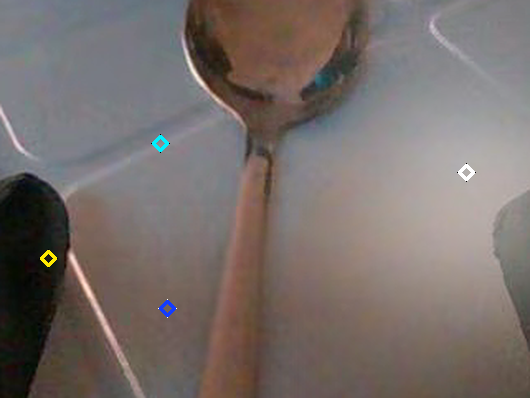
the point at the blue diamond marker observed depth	0.105 m
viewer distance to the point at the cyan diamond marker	0.129 m
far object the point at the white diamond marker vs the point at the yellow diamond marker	the point at the white diamond marker
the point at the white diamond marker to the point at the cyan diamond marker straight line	0.060 m
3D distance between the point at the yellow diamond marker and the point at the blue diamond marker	0.022 m
